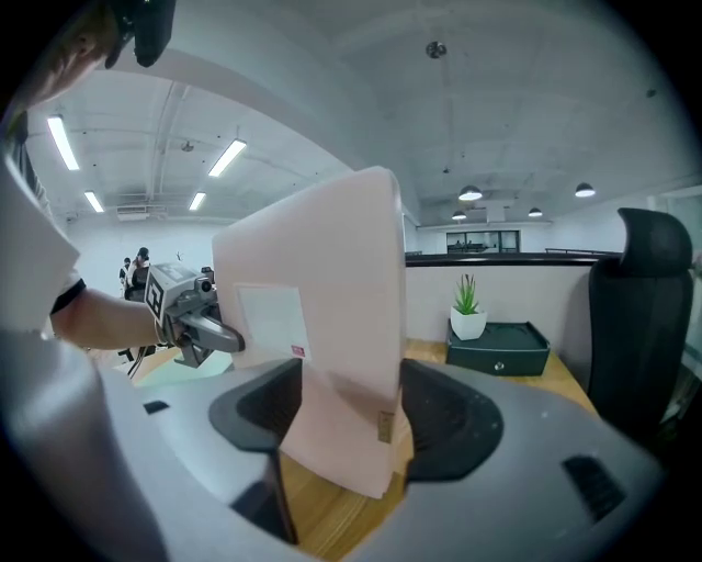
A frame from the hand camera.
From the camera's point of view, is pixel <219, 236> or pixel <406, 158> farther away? pixel <406, 158>
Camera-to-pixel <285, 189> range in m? 4.74 m
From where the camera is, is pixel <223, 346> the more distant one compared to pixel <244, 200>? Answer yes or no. no
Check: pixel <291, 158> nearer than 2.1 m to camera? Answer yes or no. no
